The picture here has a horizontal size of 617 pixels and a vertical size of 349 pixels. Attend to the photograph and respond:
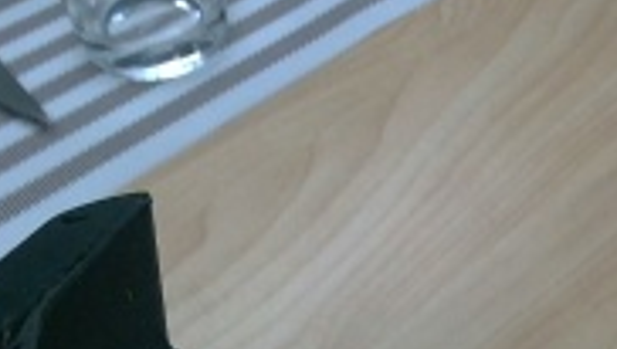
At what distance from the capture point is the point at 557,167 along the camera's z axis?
11.14 inches

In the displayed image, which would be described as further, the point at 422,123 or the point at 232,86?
the point at 232,86

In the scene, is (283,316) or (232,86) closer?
(283,316)

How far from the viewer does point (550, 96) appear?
0.31 m

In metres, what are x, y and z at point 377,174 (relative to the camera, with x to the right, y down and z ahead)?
(0.028, 0.000, 0.287)

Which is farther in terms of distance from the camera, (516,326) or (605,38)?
(605,38)

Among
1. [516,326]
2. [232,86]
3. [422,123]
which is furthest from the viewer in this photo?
[232,86]

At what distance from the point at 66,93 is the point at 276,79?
0.09 metres

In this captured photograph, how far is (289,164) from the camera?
294 mm

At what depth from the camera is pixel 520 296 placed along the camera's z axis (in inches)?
9.71

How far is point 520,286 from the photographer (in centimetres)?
24.9

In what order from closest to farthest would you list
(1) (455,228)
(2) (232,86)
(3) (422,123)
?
(1) (455,228), (3) (422,123), (2) (232,86)

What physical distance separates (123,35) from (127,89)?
0.075 ft

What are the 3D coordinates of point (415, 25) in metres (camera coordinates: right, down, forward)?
(0.050, -0.068, 0.343)

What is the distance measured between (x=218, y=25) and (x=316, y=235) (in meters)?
0.12

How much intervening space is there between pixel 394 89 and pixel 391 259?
0.09 meters

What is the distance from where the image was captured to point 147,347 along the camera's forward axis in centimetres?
9.6

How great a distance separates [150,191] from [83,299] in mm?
213

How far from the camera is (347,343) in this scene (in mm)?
241

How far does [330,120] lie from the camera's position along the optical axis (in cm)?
30.8

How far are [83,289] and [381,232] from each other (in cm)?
19.5

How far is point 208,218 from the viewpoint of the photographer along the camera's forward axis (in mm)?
279

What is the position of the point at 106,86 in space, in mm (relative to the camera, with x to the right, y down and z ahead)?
(-84, -36, 330)
